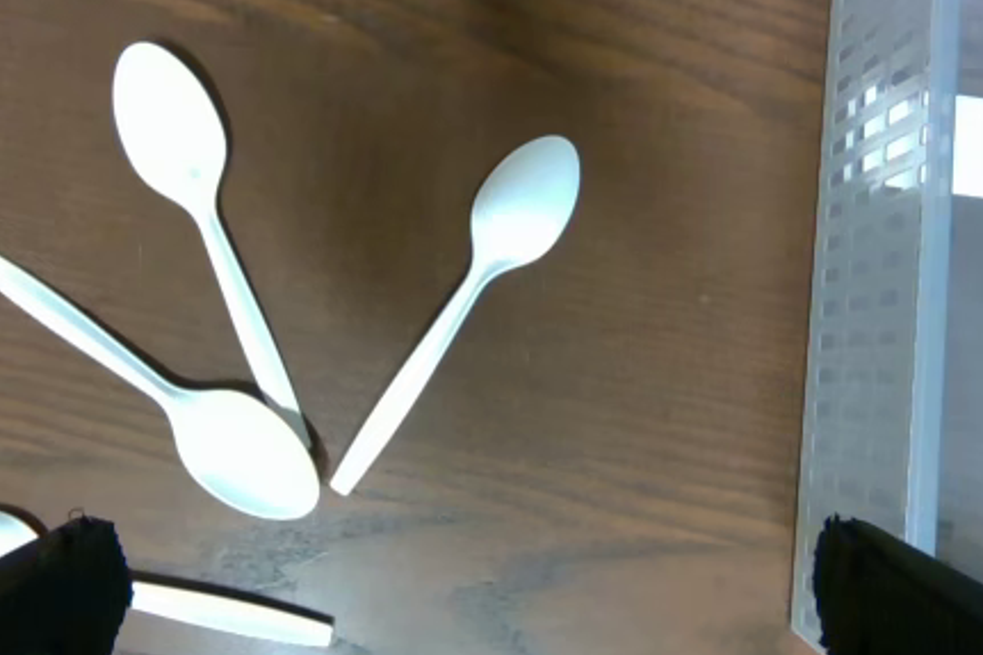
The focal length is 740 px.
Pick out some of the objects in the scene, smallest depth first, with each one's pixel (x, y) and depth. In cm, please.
1. white plastic spoon: [167, 122]; 28.9 cm
2. white plastic spoon: [521, 211]; 30.2 cm

